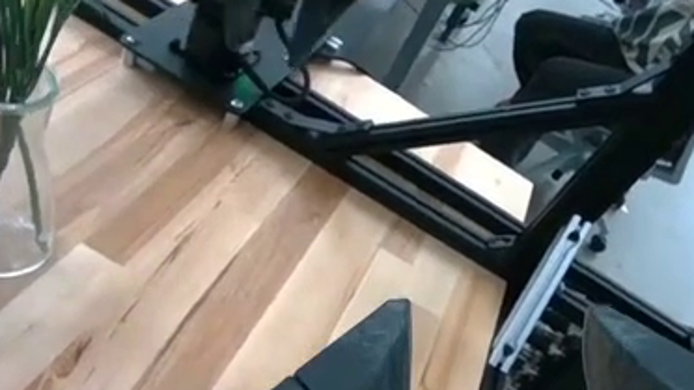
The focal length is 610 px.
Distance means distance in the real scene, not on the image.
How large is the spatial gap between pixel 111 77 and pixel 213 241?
7.53 inches

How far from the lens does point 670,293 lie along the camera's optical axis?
2.204 m

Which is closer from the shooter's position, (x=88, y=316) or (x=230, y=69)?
(x=88, y=316)

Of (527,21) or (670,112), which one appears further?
(527,21)

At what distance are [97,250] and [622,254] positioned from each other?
7.290 feet

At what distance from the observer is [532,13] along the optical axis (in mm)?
1993

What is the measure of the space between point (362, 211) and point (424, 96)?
181.8 centimetres

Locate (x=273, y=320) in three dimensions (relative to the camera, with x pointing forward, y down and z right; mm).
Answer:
(466, 94, -53)

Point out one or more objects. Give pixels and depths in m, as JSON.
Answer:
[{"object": "seated person", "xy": [633, 17], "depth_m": 1.556}]

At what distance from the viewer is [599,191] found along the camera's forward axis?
49.6 cm

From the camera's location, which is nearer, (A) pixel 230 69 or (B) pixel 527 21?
(A) pixel 230 69

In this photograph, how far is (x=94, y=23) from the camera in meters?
0.619

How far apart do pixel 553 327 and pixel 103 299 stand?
426 mm

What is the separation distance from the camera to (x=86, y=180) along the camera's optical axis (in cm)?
49.4

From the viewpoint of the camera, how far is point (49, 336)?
403mm

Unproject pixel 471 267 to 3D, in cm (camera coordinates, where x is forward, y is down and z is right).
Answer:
(58.7, 7.2, 12.4)

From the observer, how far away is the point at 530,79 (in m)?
1.949

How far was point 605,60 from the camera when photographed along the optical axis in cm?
187.5
